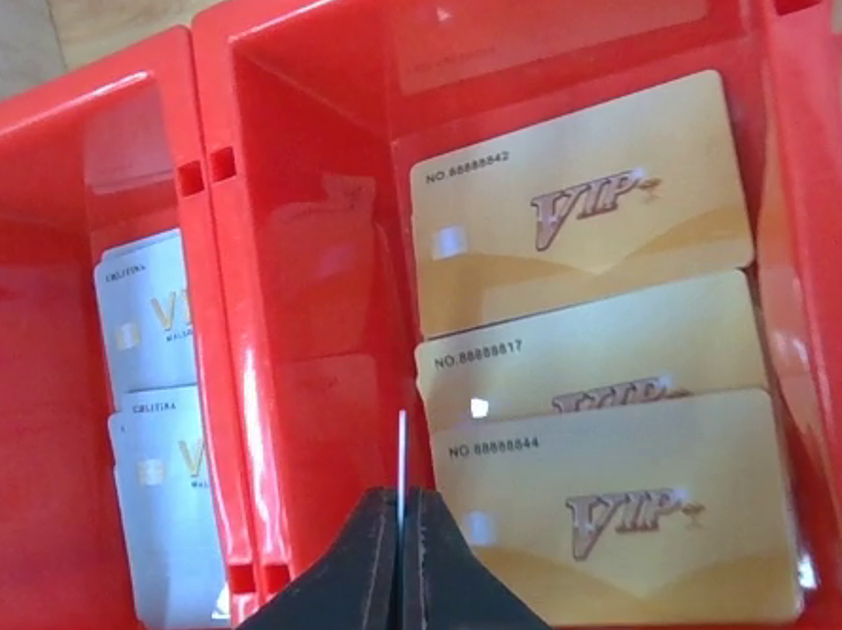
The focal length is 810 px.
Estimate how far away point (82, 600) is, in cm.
26.7
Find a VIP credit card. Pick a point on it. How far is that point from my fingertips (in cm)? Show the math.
Where the fingertips would meet: at (365, 512), depth ≈ 14.9 cm
VIP credit card: at (576, 210), depth ≈ 21.2 cm
Forward = object depth - fingertip depth = 21.2 - 14.9 = 6.3 cm
Right of the fingertips ≈ 5.2 cm
Down from the fingertips ≈ -7.1 cm
Straight-line distance = sqrt(forward^2 + right^2 + down^2) = sqrt(6.3^2 + 5.2^2 + (-7.1)^2) = 10.8 cm
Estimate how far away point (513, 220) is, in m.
0.220
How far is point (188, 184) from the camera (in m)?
0.182
